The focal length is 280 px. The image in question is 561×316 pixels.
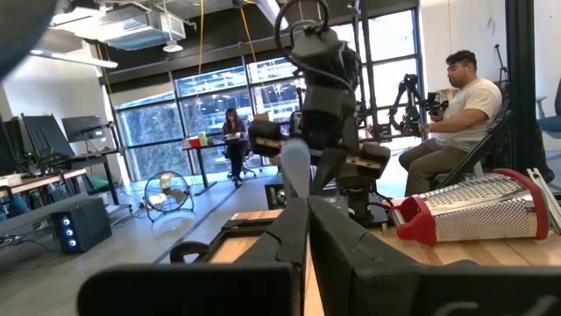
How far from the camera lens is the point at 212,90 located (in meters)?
4.78

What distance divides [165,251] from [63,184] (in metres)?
1.74

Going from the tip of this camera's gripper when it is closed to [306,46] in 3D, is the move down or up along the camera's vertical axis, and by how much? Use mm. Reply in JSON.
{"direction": "up", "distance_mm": 164}

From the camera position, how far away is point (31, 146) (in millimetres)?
3140

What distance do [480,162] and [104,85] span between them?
5741 millimetres

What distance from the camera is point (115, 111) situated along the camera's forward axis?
5.02m

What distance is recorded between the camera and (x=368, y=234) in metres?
0.07

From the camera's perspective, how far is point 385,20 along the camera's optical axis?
3840 millimetres

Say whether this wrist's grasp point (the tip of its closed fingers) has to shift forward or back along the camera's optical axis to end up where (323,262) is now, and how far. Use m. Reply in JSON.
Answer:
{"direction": "back", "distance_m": 0.029}

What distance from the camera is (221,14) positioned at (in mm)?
4487

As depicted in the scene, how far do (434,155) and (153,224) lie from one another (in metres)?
3.24

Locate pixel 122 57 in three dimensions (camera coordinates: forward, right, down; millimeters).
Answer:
(4872, -2772, -1788)

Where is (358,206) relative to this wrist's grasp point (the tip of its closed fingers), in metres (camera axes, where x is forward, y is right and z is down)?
(0.597, 0.181, 0.095)

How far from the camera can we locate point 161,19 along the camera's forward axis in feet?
13.86

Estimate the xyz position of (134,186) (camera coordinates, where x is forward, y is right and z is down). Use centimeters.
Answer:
(482.6, -252.6, 43.8)

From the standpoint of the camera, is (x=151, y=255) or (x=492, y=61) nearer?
(x=151, y=255)

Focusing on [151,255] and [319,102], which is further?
[151,255]

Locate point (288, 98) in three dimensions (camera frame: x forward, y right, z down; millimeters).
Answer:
(4595, 104, -1002)

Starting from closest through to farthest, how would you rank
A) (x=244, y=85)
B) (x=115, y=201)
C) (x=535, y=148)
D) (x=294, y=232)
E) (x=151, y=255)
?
(x=294, y=232) < (x=535, y=148) < (x=151, y=255) < (x=115, y=201) < (x=244, y=85)

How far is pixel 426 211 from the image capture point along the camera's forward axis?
1.824 feet

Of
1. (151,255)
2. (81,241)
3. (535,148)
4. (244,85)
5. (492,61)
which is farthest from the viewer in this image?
(244,85)

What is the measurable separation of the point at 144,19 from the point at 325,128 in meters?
4.60

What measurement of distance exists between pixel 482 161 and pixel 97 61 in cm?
556.6

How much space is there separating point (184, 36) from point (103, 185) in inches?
104.46

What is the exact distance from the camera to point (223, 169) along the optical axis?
15.992ft

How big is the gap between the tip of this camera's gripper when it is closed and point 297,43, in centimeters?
31.5

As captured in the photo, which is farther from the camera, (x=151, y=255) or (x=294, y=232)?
(x=151, y=255)
